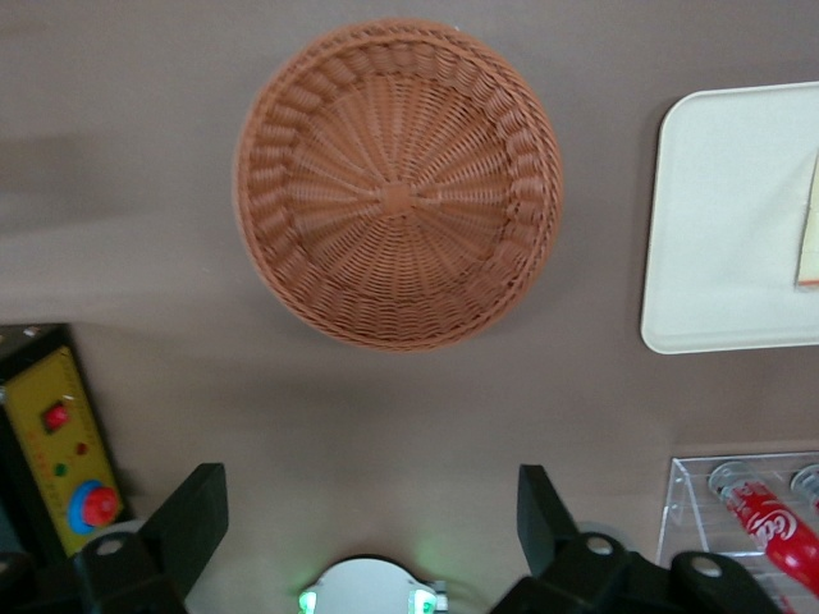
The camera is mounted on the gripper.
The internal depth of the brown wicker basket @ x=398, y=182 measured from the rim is 2 in.
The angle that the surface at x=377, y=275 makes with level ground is 3 degrees.
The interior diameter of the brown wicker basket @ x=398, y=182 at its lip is 11 in.
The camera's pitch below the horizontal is 69 degrees.
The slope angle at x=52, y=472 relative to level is 90 degrees.
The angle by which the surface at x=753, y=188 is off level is 0 degrees.
